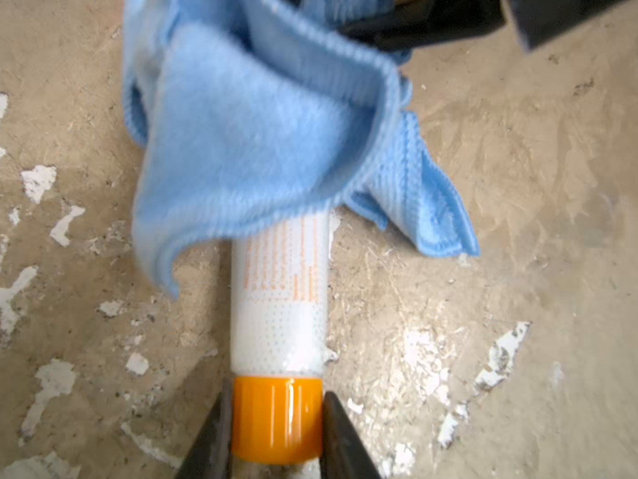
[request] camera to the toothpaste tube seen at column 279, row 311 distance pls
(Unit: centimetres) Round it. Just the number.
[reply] 9
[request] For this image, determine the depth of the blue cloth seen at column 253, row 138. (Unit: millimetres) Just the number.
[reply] 77
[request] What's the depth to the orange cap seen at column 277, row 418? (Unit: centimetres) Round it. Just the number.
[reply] 9
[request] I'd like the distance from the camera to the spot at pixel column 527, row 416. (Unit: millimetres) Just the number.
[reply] 126
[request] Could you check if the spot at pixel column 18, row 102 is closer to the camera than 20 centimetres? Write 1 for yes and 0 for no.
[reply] 1
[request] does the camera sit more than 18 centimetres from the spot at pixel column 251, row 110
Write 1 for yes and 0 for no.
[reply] 0
